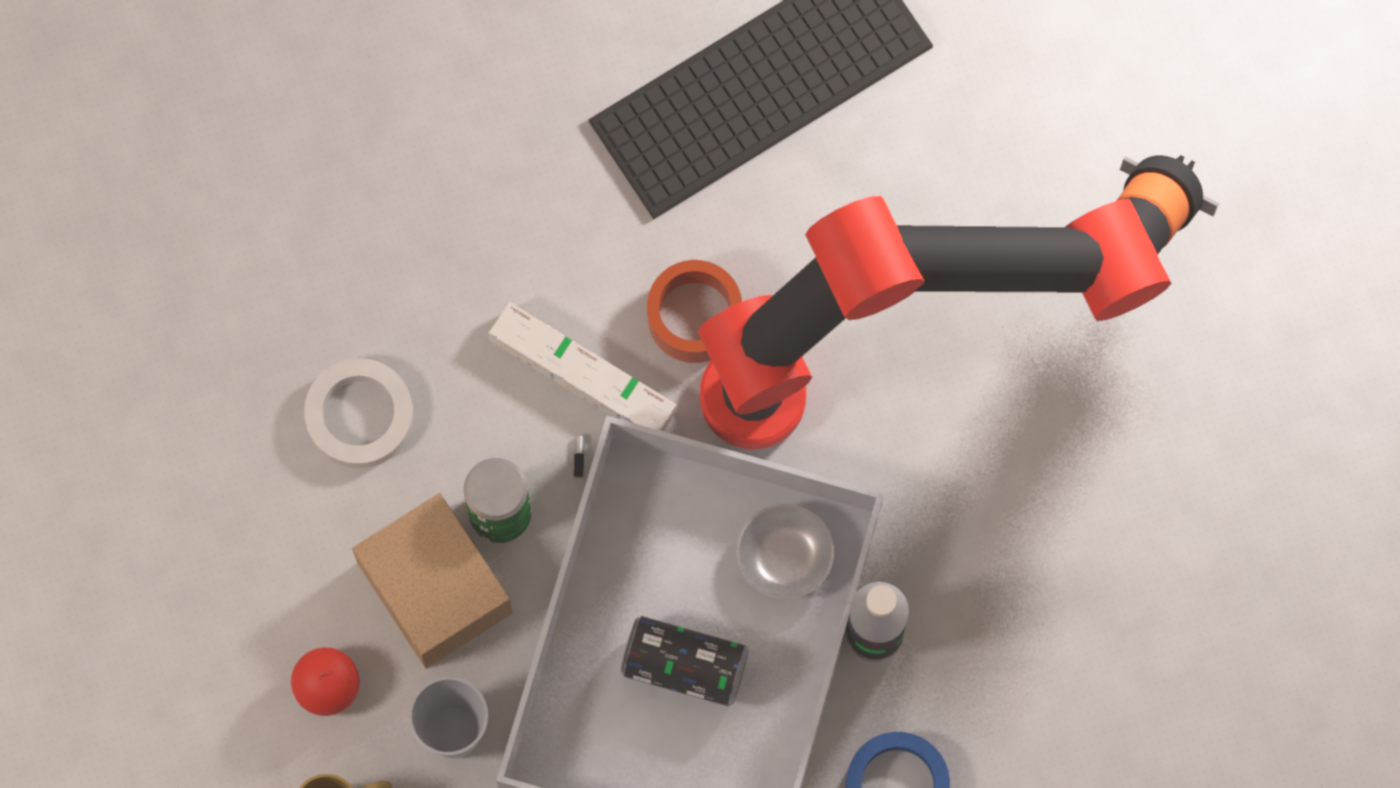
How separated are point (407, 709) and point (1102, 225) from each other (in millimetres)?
891

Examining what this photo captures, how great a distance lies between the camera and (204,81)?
497.4 centimetres

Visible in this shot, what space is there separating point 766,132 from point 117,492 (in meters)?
0.790

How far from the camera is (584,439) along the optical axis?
16.012 ft

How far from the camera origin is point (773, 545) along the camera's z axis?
484.6 centimetres

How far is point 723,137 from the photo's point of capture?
194.58 inches

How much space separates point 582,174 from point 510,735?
0.630 meters

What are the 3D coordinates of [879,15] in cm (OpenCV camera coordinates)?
(19.4, -40.8, 497.5)

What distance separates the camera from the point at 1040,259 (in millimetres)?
4563

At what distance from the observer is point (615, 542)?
4.851 m

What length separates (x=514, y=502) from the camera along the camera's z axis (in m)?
4.739

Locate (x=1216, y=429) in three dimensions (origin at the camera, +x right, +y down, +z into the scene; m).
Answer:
(0.547, 0.038, 4.884)

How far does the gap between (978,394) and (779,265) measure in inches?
9.99

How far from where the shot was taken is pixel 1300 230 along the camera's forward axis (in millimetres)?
4936

